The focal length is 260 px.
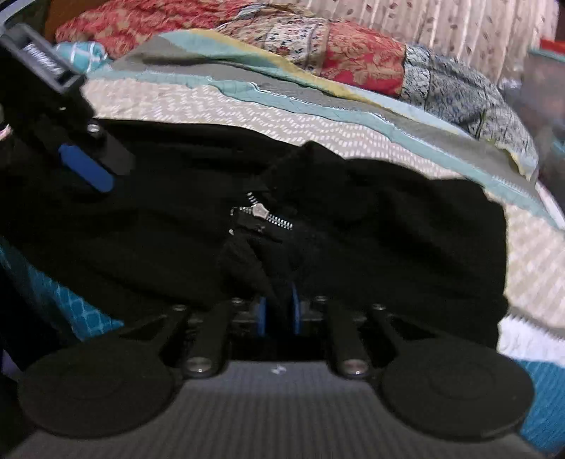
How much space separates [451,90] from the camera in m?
0.539

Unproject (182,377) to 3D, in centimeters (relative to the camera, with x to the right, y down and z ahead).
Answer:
(-2.2, 3.7, 5.2)

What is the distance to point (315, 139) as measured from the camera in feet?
1.104

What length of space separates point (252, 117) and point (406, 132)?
27.8 centimetres

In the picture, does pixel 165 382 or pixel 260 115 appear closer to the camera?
pixel 165 382

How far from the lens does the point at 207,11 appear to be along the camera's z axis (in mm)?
820

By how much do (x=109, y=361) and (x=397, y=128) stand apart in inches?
19.92

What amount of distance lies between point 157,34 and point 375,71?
80.0 cm

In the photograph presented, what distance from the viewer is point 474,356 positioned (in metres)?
0.050

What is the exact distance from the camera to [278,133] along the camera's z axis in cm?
34.4

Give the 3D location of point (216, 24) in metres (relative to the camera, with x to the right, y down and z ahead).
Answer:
(-0.232, -0.790, 0.791)

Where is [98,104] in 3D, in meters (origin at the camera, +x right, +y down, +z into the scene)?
(-0.317, -0.216, 0.355)

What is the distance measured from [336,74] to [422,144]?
344mm

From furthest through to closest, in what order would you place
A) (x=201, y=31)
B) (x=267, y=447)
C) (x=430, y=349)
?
(x=201, y=31), (x=430, y=349), (x=267, y=447)

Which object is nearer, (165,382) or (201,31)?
(165,382)

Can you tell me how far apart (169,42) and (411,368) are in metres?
0.982

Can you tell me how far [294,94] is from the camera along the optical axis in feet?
1.664

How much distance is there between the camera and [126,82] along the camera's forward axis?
0.475 metres

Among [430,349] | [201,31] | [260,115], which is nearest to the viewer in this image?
[430,349]

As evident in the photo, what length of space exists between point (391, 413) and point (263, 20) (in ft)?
3.463

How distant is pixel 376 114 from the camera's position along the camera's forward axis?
0.441m

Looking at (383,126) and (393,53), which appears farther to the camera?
(393,53)

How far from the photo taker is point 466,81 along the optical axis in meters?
0.549
